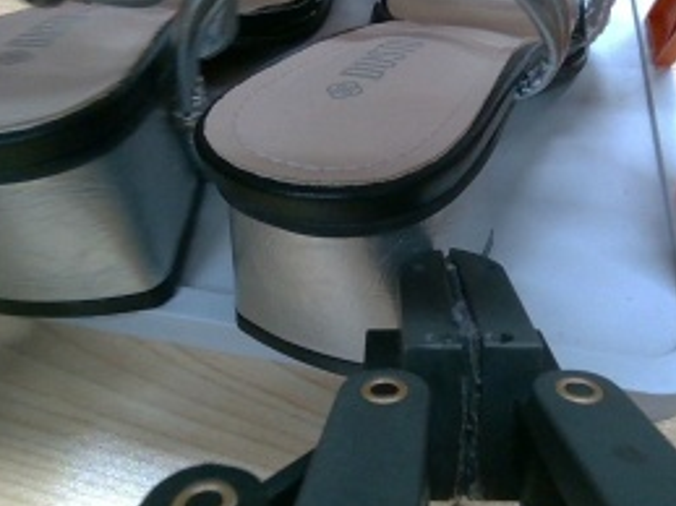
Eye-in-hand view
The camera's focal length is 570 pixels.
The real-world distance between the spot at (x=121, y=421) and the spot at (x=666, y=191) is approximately 157 millimetres.
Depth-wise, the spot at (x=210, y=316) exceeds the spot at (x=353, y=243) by 52 millimetres.
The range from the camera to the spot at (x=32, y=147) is 110 millimetres.
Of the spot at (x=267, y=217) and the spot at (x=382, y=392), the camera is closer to the spot at (x=382, y=392).
